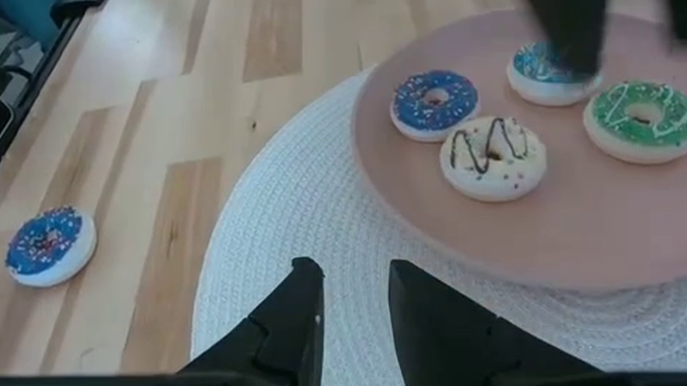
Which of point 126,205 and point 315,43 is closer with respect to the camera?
point 126,205

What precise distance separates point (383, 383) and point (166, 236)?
5.68 inches

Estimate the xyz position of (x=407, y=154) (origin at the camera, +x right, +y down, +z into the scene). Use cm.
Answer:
(3.5, -2.1, 25.4)

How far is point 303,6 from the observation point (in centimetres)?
39.4

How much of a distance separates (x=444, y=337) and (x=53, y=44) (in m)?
0.490

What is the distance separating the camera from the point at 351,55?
33.7 centimetres

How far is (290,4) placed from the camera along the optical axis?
40.0 centimetres

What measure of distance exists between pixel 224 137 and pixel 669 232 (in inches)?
9.63

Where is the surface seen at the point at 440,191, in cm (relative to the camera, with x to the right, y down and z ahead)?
(4.9, -0.1, 23.8)

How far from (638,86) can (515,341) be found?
230 millimetres

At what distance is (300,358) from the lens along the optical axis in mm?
62

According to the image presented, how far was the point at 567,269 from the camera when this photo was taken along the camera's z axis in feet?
0.657

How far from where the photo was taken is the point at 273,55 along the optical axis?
0.353m

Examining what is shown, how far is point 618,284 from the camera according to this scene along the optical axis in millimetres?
176

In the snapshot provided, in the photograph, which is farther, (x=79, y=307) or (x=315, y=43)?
(x=315, y=43)

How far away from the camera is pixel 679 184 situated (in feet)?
0.726
